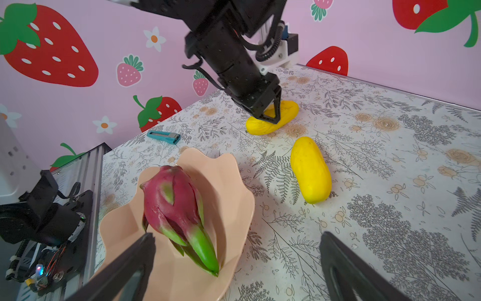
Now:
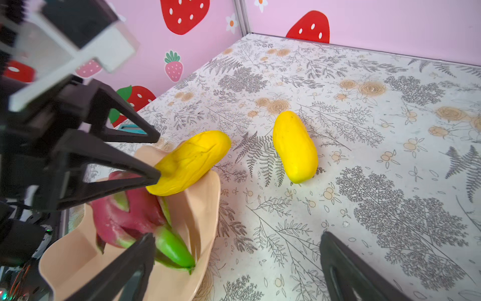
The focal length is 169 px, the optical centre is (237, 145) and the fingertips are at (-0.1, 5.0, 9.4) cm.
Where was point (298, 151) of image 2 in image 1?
[314, 174]
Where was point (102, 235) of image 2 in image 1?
[148, 218]
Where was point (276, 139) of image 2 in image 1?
[294, 161]
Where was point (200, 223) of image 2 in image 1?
[226, 230]
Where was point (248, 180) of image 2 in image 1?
[264, 195]
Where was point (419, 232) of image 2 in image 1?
[423, 262]
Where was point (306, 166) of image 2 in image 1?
[321, 189]
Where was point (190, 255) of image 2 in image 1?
[216, 259]
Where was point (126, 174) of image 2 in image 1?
[175, 171]
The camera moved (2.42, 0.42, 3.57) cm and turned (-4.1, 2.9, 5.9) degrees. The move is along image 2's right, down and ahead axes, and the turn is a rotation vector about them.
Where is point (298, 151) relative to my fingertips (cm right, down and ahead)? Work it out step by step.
Match in image 1: (314, 174)
Lens distortion: small
Without the rotation = (314, 174) rotated by (4.1, -2.9, -5.9) degrees = (305, 154)
Disparity in x = 305 - 298 = 7 px, too small to triangulate
Depth by eye: about 22.7 cm
Right of the camera = (x - centre x) * depth / focal length = (298 - 237) * 22.7 / 169 = 8.2 cm
Down from the camera = (y - centre y) * depth / focal length = (151 - 145) * 22.7 / 169 = 0.8 cm
From the fingertips = (right, down, depth) - fingertips = (8.2, 0.8, 22.7) - (-0.1, 5.0, 9.4) = (8.3, -4.2, 13.3) cm
Between the fingers? no
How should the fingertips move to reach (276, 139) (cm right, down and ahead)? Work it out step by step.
Match in image 1: (294, 161)
Lens distortion: small
Without the rotation = (294, 161) rotated by (4.1, -2.9, -5.9) degrees = (285, 143)
Disparity in x = 285 - 276 = 9 px, too small to triangulate
Depth by eye: about 26.1 cm
Right of the camera = (x - centre x) * depth / focal length = (276 - 237) * 26.1 / 169 = 6.0 cm
Down from the camera = (y - centre y) * depth / focal length = (139 - 145) * 26.1 / 169 = -0.9 cm
From the fingertips = (right, down, depth) - fingertips = (6.0, -0.9, 26.1) - (-0.1, 5.0, 9.4) = (6.1, -5.9, 16.7) cm
Between the fingers? no
